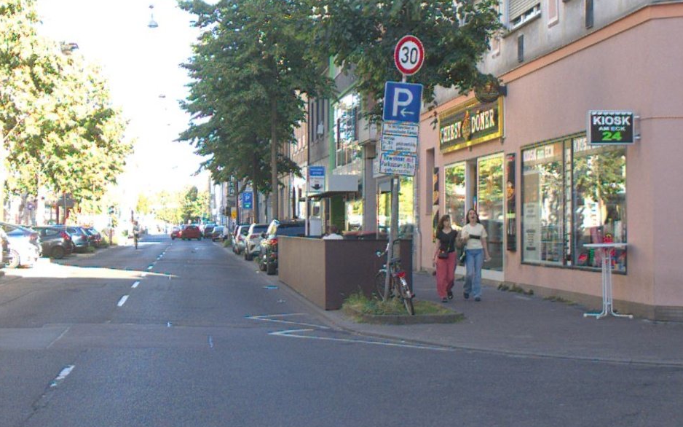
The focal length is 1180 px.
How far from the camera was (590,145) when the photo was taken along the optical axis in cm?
1835

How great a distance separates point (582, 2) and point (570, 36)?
31.3 inches

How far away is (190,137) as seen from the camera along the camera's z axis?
58456 mm

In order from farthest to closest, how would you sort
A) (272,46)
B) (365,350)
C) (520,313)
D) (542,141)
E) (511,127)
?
(272,46) → (511,127) → (542,141) → (520,313) → (365,350)

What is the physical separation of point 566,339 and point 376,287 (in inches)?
237

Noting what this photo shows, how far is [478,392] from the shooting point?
11473 mm

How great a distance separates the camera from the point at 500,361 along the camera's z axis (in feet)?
47.5

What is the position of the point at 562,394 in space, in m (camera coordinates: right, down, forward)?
(2.09, 1.64, 11.46)

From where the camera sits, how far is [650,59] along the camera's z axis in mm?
18264

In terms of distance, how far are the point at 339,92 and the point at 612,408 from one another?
43.0 m

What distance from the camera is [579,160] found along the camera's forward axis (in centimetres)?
2184

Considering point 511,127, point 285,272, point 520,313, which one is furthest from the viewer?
point 285,272

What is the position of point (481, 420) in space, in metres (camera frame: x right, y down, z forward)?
(1.13, 1.60, 9.70)

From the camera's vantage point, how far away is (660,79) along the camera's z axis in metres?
17.8

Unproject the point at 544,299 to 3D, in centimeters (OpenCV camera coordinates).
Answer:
(392, 158, 2349)

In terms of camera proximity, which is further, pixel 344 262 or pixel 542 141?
pixel 542 141

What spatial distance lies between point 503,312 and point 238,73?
26044 millimetres

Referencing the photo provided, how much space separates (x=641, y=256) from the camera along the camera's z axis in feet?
60.8

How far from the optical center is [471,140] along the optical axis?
94.8ft

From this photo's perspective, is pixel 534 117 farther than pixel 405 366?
Yes

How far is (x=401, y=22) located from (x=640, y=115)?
159 inches

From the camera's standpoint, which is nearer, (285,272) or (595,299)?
(595,299)

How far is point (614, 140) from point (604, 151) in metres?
1.98
